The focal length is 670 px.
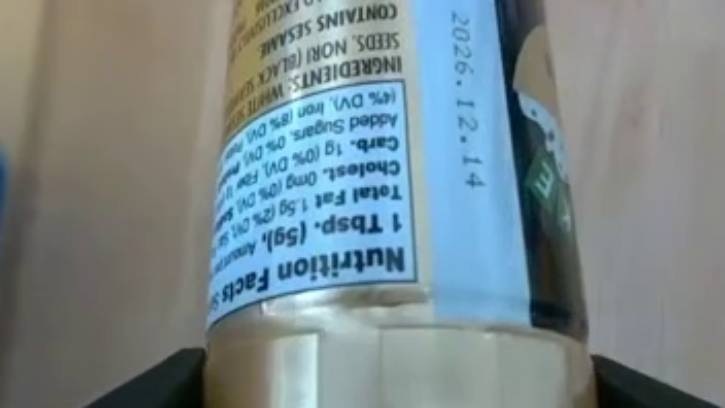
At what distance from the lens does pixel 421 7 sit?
9.7 cm

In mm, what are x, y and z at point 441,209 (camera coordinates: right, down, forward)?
(10, 1, 86)

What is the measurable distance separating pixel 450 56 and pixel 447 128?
11 millimetres

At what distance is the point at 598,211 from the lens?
189mm

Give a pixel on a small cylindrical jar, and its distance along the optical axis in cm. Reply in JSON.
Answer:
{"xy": [392, 240], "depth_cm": 8.4}

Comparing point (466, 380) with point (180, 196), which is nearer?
point (466, 380)

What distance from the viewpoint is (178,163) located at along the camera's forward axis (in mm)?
190

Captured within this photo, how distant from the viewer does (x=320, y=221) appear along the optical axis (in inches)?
3.44

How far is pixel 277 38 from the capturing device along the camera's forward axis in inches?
4.02

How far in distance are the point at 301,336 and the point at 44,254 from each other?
0.129 m

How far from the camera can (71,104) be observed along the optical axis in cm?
19.4

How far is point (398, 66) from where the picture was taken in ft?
0.307

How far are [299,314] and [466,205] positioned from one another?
0.026m

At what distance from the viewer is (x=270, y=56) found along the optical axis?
0.333 feet

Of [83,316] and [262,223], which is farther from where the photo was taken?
[83,316]

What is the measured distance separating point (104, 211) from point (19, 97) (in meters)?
0.044

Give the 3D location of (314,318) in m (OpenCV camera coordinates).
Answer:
(-0.006, 0.014, 0.083)

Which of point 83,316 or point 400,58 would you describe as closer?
point 400,58
